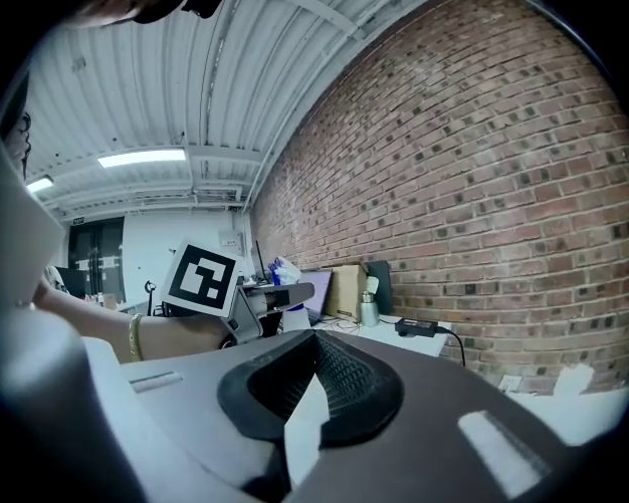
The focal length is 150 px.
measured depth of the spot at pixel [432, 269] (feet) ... 1.8
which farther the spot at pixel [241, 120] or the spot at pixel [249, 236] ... spot at pixel [249, 236]
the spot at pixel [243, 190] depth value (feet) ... 9.1
